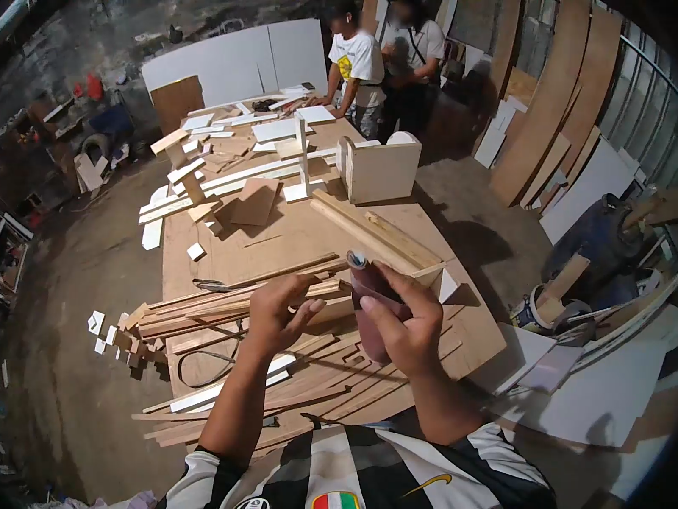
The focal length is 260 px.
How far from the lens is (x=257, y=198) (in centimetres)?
116.0

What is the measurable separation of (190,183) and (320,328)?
768 mm

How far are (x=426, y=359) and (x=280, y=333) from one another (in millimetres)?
189

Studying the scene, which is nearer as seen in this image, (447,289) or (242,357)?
(242,357)

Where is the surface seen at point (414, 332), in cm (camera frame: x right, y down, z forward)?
(8.4, 8.6, 27.2)

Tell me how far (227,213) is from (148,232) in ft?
1.576

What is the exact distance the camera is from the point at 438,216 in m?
2.124

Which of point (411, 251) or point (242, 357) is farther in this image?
point (411, 251)

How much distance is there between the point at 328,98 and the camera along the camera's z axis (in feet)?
5.590

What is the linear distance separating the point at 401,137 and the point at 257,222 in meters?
0.728

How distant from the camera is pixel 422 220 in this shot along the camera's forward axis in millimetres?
1123

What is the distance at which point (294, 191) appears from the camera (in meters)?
1.185

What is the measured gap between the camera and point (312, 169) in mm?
1103

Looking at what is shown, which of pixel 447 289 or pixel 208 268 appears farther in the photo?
pixel 208 268

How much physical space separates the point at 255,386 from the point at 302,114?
91.2 centimetres

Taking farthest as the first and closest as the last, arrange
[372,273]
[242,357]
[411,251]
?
[411,251]
[242,357]
[372,273]

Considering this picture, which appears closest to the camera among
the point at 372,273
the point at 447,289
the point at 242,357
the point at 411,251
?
the point at 372,273

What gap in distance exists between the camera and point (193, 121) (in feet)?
5.379

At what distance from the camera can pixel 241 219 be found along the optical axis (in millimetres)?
1088

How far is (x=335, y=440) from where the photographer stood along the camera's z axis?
39.1cm

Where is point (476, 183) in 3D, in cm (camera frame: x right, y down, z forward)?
(143.1, -70.8, 235.3)

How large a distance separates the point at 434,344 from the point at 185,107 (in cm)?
338.9

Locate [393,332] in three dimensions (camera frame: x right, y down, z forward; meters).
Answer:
(0.061, 0.087, 0.276)
